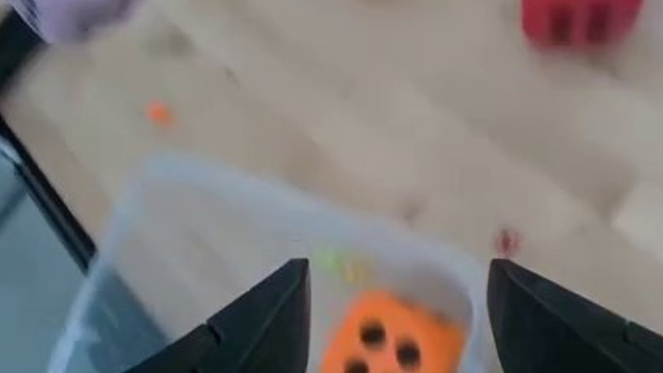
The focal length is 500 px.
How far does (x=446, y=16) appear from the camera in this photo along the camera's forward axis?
45.5 centimetres

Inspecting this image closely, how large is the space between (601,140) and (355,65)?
0.226 meters

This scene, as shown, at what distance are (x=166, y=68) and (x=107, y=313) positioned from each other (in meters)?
0.272

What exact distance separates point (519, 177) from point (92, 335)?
44.2 centimetres

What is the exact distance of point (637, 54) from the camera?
0.379m

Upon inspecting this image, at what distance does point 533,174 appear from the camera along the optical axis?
0.388m

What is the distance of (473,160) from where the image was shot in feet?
1.348

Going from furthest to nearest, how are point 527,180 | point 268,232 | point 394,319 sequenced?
point 268,232 → point 527,180 → point 394,319

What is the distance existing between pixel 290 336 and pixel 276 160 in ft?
1.347

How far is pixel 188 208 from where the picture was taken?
51.7cm

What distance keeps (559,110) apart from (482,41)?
93 mm

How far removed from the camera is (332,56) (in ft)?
1.621

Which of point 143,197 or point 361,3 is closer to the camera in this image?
point 361,3

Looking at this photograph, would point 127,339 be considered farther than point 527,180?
Yes

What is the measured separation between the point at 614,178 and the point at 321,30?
0.303 m

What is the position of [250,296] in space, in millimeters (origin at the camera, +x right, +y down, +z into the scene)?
(-14, 19, 86)

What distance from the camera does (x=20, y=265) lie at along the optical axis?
0.596m

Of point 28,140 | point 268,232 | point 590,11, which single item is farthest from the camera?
point 28,140

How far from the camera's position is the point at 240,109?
52.2cm

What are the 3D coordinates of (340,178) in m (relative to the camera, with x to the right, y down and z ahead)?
(0.008, -0.007, 0.456)

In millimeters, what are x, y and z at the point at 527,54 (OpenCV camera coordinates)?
(165, -110, 415)

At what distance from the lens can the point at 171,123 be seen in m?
0.556

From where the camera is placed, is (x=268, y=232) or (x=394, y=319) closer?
(x=394, y=319)
